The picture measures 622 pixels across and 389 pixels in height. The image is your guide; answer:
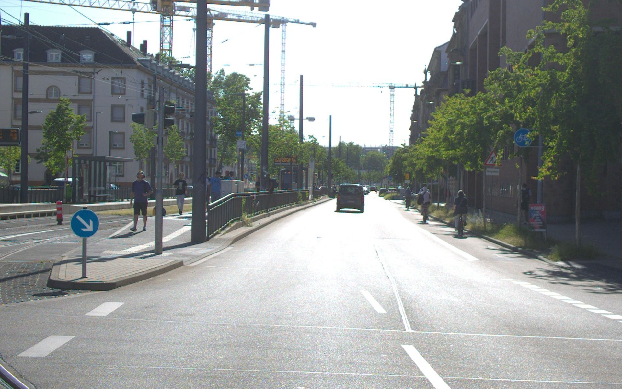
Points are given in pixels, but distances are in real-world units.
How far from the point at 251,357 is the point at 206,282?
8.51 meters

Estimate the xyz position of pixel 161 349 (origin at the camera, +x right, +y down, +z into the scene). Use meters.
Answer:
(-1.47, 1.58, 11.14)

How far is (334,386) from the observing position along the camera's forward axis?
359 inches

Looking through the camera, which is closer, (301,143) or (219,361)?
(219,361)

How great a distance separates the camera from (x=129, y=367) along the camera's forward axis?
991cm

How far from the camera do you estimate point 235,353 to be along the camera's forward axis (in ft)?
35.6

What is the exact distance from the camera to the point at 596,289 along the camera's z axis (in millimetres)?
20344

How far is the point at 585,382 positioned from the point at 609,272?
52.8 feet

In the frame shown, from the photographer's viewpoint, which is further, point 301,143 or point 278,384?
point 301,143

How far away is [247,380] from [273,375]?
0.48m

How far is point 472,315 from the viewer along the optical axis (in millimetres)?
15336

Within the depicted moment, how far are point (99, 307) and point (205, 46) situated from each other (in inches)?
597

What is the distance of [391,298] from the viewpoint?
1761 cm

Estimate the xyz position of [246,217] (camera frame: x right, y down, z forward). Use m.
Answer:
(-2.10, 0.91, 37.19)

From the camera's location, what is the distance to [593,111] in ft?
90.8

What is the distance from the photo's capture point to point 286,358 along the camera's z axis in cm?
1057

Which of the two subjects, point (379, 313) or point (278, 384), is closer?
point (278, 384)

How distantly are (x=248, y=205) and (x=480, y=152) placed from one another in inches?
582

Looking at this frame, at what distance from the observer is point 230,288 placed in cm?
1778

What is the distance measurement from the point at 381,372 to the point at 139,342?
9.64 ft

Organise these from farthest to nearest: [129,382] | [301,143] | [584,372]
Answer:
1. [301,143]
2. [584,372]
3. [129,382]

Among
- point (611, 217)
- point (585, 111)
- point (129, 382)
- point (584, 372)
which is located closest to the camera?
point (129, 382)

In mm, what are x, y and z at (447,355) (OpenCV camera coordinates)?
(1400, 1650, 11180)
